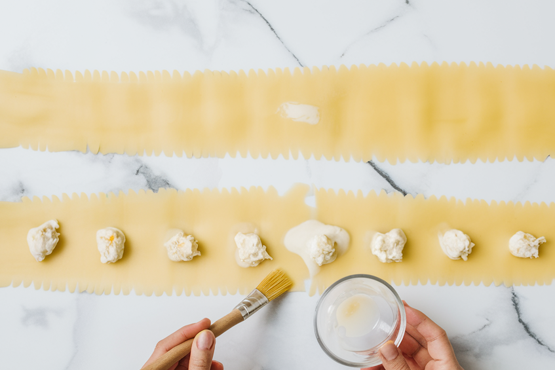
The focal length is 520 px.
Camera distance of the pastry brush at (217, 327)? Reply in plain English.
The depth of the pastry brush at (217, 327) is 47.0 cm.
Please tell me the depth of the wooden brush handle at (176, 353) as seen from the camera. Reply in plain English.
The camera is separated from the wooden brush handle at (176, 353) by 44.9 cm.
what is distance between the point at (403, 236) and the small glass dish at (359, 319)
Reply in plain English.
The Euclidean distance from the point at (403, 236) to the small glass dish at (359, 319) measures 9.6 cm.
